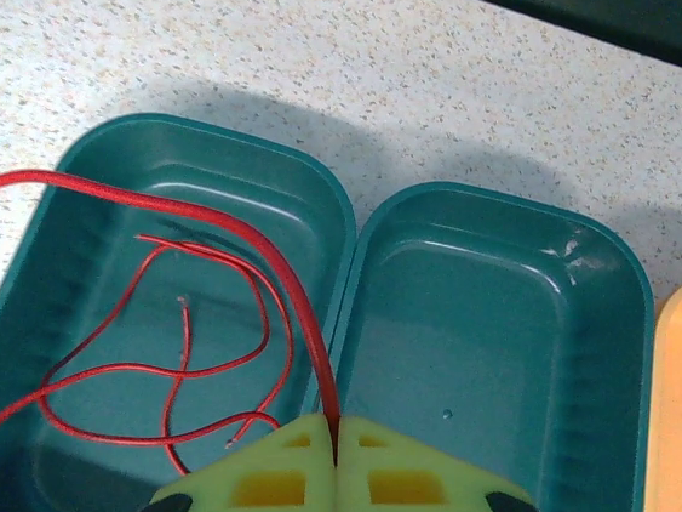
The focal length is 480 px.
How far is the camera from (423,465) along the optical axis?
0.07m

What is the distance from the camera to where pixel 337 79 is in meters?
0.35

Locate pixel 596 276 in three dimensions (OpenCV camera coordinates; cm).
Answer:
(15.2, 1.2, 28.4)

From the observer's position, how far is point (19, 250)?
0.23m

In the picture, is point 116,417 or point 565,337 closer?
point 116,417

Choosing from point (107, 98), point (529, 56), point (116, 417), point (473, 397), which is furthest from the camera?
point (529, 56)

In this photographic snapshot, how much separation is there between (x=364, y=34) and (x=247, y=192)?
15.8 centimetres

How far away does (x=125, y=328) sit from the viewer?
28.7 centimetres

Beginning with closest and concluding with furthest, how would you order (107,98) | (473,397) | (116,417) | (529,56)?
(116,417) < (473,397) < (107,98) < (529,56)

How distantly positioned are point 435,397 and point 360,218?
12.5cm

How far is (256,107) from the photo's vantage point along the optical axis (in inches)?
13.31

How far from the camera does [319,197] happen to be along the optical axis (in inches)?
10.87

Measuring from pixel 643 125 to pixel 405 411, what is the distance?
0.28m

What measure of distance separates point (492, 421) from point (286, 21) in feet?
1.04

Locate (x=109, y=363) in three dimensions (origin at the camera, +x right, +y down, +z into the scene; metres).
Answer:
(-0.140, 0.065, 0.281)

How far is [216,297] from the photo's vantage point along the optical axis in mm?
298

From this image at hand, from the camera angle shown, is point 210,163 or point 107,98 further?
point 107,98

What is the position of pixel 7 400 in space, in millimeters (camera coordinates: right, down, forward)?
(-177, 77, 244)

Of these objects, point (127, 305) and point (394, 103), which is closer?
point (127, 305)

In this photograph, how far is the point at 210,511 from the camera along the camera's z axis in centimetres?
5.9

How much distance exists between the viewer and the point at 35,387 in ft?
0.86

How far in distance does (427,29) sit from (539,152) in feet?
0.42

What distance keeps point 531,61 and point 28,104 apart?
0.37m
